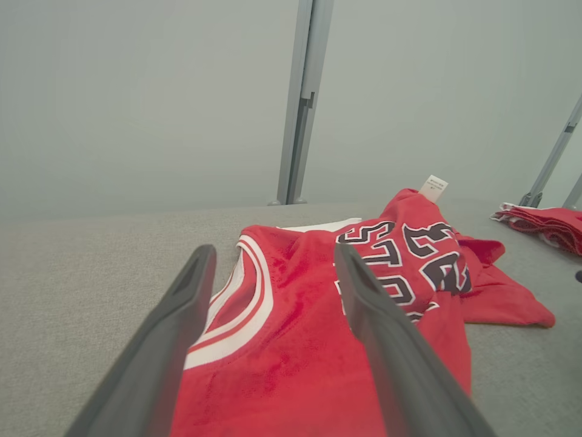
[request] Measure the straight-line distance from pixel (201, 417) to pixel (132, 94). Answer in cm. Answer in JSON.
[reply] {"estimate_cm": 55.3}
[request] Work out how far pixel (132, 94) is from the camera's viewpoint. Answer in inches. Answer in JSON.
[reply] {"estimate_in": 20.8}
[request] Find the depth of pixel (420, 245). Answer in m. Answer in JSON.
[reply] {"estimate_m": 0.265}
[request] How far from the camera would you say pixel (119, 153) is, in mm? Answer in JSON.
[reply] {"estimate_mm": 567}
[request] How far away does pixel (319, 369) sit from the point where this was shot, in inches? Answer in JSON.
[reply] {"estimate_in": 7.6}
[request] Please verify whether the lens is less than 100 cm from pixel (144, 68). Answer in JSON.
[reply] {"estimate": true}
